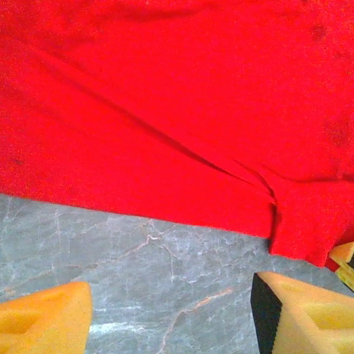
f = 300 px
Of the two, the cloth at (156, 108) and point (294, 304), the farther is the cloth at (156, 108).
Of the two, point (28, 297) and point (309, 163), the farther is point (309, 163).
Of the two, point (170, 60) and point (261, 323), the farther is point (170, 60).
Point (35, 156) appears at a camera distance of 9 inches.
